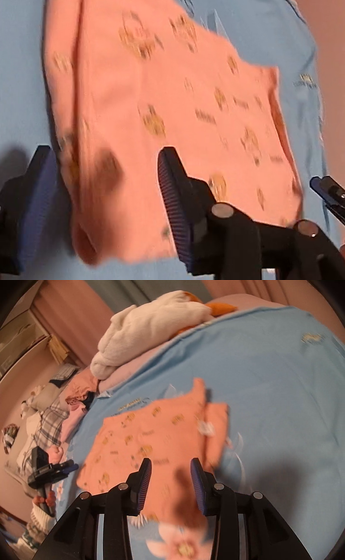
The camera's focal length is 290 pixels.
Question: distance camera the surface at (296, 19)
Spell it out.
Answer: Seventy-one centimetres

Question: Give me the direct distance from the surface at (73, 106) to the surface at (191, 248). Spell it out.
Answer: Twelve centimetres

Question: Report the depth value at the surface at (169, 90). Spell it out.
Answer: Twenty-four centimetres

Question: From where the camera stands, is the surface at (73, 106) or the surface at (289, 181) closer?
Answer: The surface at (73, 106)

